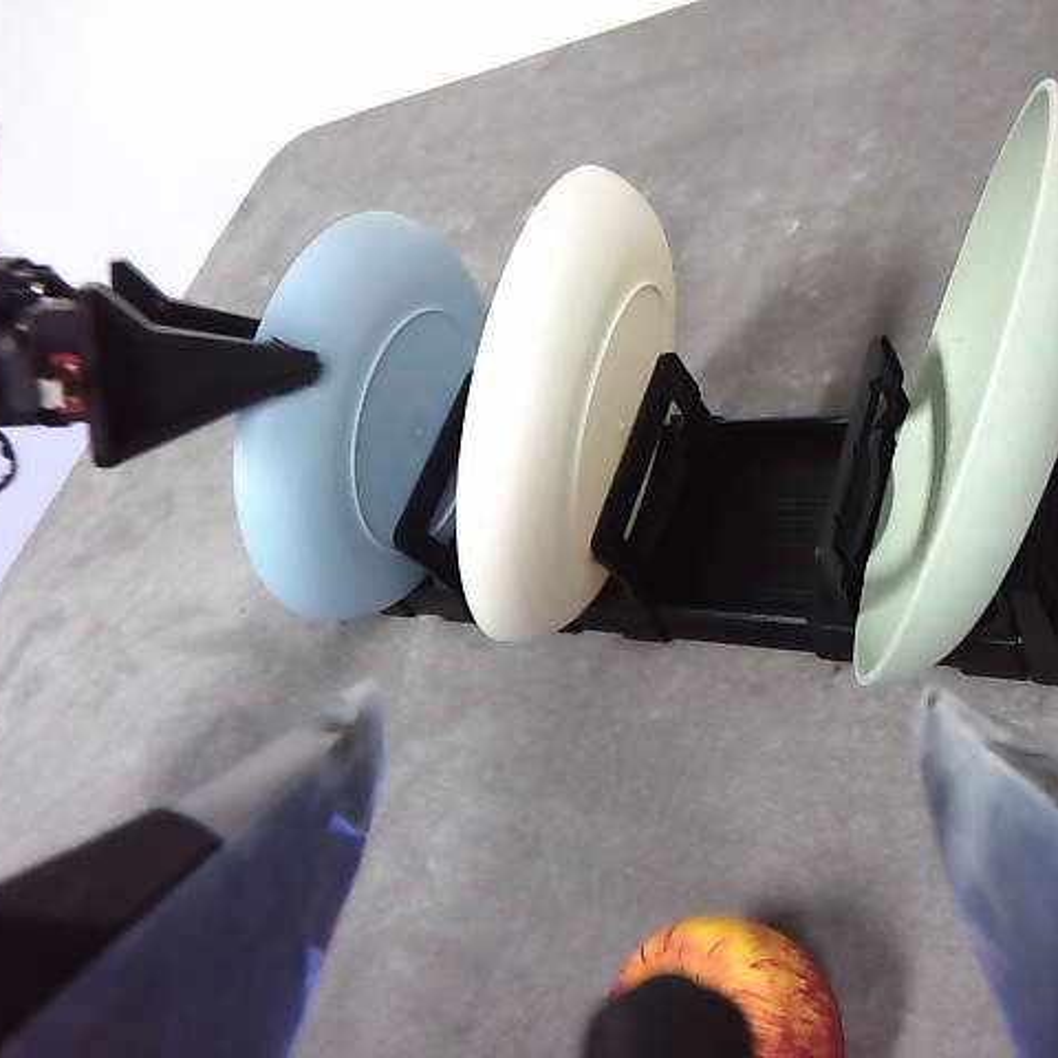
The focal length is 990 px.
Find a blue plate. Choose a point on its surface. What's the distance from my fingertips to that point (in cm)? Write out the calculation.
Where the fingertips would meet: at (653, 717), depth ≈ 13.4 cm
Blue plate: at (375, 296), depth ≈ 42.9 cm
Ahead = object depth - fingertip depth = 42.9 - 13.4 = 29.5 cm
Right of the fingertips ≈ -12.0 cm
Down from the fingertips ≈ -12.5 cm
Straight-line distance = √(ahead² + right² + down²) = √(29.5² + (-12.0)² + (-12.5)²) = 34.2 cm
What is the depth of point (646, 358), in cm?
42.6
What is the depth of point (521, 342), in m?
0.324
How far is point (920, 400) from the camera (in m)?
0.423
